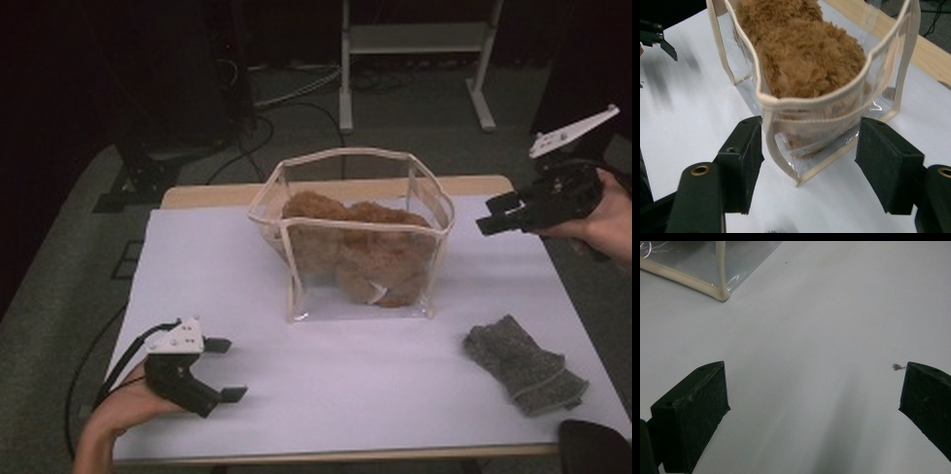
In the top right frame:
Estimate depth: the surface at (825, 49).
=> 23.4 centimetres
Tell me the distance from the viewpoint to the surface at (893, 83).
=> 37.8 centimetres
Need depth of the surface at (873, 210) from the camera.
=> 28.5 centimetres
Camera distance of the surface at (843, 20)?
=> 47.9 centimetres
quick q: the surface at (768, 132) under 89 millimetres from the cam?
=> No
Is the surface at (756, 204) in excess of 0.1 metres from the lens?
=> Yes
